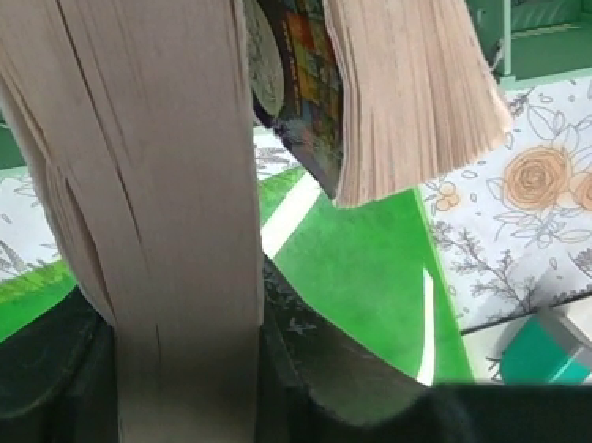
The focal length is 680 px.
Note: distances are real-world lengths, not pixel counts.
Judging from the image, how far is the spot at (469,294) from the spot at (149,175)? Tell me briefly. About 0.370 m.
Could you check if the spot at (562,287) is closer to the camera than 0.61 m? Reply YES or NO. YES.
In terms of distance to the camera, which is greater: the spot at (319,210) or the spot at (217,137)? Tell me briefly. The spot at (319,210), by depth.
Let me know how far beyond the spot at (149,175) the spot at (499,369) sits along the viewing direction. Tell me briefly. By about 0.364 m.
How far is it from the spot at (431,355) over to the spot at (319,210)? Tell me briefly. Roughly 0.127 m in a straight line.
Would the spot at (431,355) be more than 0.6 m from the camera in this shot? Reply YES or NO. NO.
how far apart the spot at (499,369) and the spot at (562,287)
Tell me briefly. Around 0.064 m.
